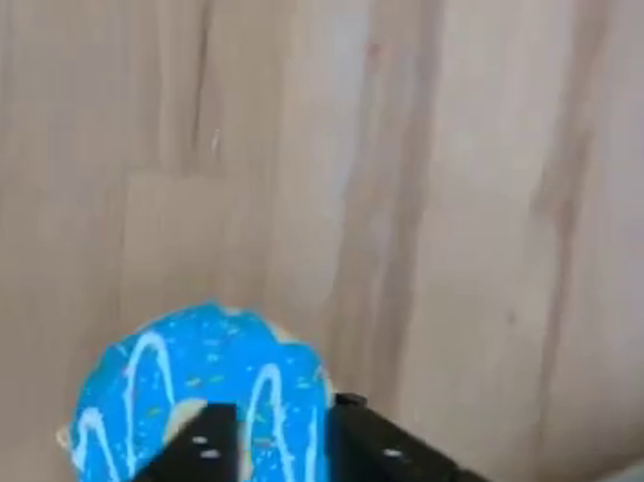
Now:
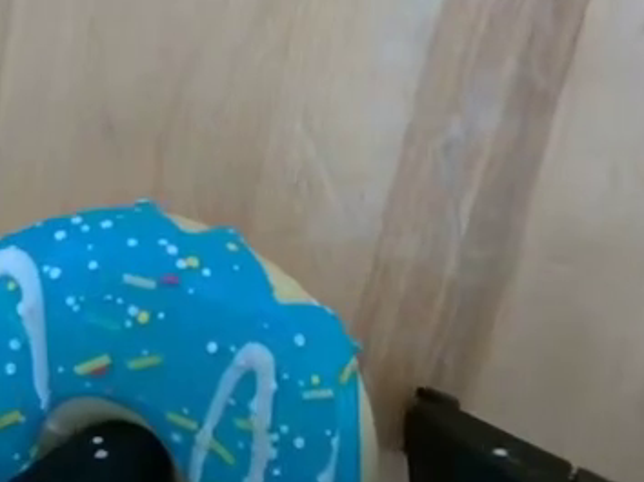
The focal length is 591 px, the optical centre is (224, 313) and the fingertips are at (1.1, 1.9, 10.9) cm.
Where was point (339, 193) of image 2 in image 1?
[308, 282]
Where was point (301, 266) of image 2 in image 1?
[290, 322]
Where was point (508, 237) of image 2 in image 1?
[404, 294]
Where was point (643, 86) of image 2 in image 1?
[464, 206]
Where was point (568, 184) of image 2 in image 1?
[433, 262]
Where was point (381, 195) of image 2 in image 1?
[330, 281]
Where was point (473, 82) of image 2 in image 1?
[373, 215]
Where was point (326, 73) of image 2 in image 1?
[294, 225]
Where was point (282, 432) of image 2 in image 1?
[287, 405]
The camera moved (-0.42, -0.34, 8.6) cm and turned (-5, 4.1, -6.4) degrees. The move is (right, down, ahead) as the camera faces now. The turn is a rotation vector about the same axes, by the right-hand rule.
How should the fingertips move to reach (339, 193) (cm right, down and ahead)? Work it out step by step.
In image 1: (308, 282)
Lens distortion: small
With the camera's turn undone = (308, 282) rotated by (5, -4.1, 6.4) degrees = (272, 238)
Shift in x = 272 - 339 = -67 px
Pixels from centre = 272 - 224 = 48 px
Depth = (focal length · move right - pixels from centre · move ahead) / shift = (591 · (-0.42) - 48 · 8.6) / (-67) = (-248.22 - 412.8) / (-67) = -661.02 / (-67) = 9.9 cm
Right of the camera = (x - centre x) · depth / focal length = (339 - 224) · 9.9 / 591 = 1.9 cm
Down from the camera = (y - centre y) · depth / focal length = (193 - 313) · 9.9 / 591 = -2.0 cm
From the fingertips = (right, down, depth) - fingertips = (1.9, -2.0, 9.9) - (1.1, 1.9, 10.9) = (0.8, -3.9, -1.0) cm
Is that point where the fingertips would close? no
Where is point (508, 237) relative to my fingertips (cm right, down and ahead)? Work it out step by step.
In image 1: (404, 294)
Lens distortion: small
With the camera's turn undone = (404, 294) rotated by (5, -4.1, 6.4) degrees = (363, 261)
Shift in x = 363 - 508 = -145 px
Pixels from centre = 363 - 224 = 139 px
Depth = (focal length · move right - pixels from centre · move ahead) / shift = (591 · (-0.42) - 139 · 8.6) / (-145) = (-248.22 - 1195.4) / (-145) = -1443.62 / (-145) = 10.0 cm
Right of the camera = (x - centre x) · depth / focal length = (508 - 224) · 10.0 / 591 = 4.8 cm
Down from the camera = (y - centre y) · depth / focal length = (237 - 313) · 10.0 / 591 = -1.3 cm
From the fingertips = (right, down, depth) - fingertips = (4.8, -1.3, 10.0) - (1.1, 1.9, 10.9) = (3.7, -3.2, -0.9) cm
Is that point where the fingertips would close? no
